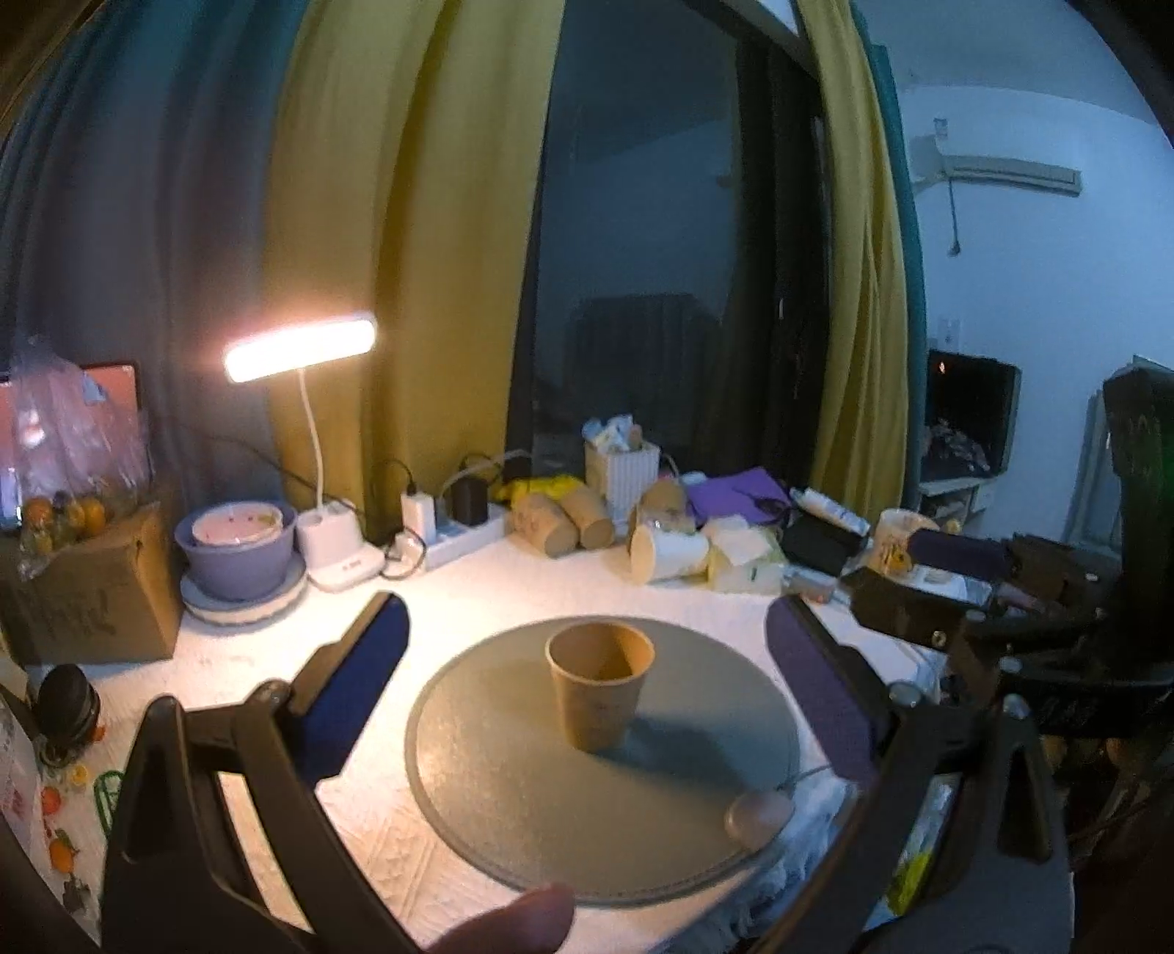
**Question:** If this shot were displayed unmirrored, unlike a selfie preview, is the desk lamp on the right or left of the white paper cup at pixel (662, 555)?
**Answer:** left

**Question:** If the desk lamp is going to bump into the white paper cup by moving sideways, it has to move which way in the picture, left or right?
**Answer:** right

